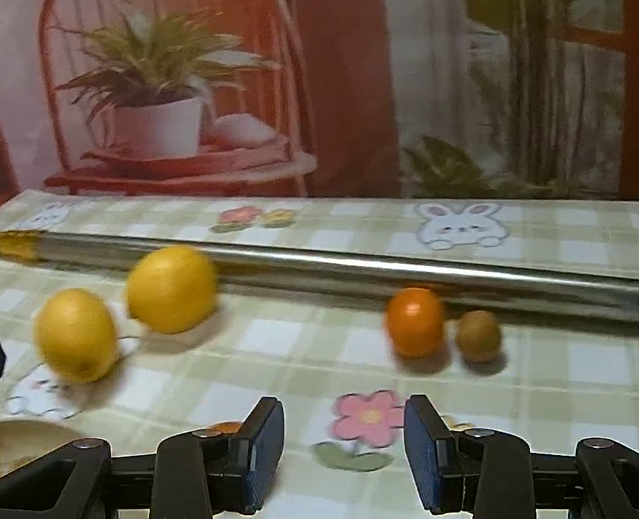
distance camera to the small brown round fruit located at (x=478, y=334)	27.9 cm
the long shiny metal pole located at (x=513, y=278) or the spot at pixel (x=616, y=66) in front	the long shiny metal pole located at (x=513, y=278)
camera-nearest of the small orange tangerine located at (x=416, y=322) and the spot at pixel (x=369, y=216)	the small orange tangerine located at (x=416, y=322)
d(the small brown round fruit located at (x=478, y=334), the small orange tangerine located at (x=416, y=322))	3.5 cm
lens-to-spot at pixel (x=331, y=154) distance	71.3 cm
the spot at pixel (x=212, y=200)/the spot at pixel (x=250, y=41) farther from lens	the spot at pixel (x=250, y=41)
